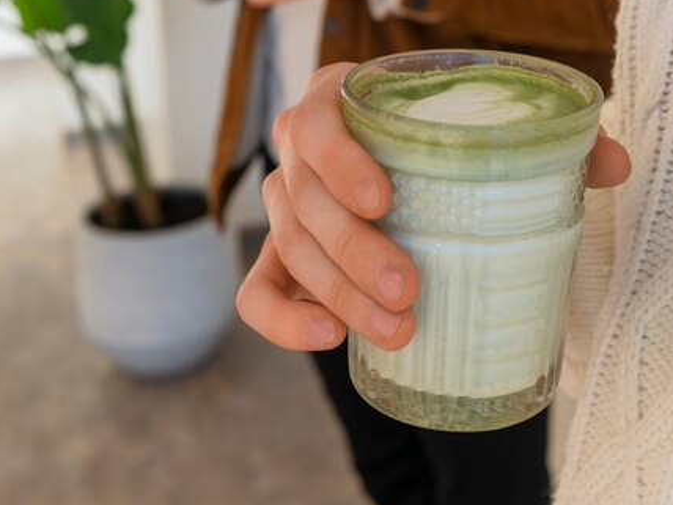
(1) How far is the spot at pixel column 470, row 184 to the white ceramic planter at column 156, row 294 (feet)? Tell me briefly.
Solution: Close to 5.1 ft.
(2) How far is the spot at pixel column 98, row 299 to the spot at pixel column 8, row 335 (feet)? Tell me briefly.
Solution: Close to 1.0 ft.
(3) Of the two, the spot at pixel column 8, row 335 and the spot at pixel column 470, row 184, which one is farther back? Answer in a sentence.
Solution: I think the spot at pixel column 8, row 335.
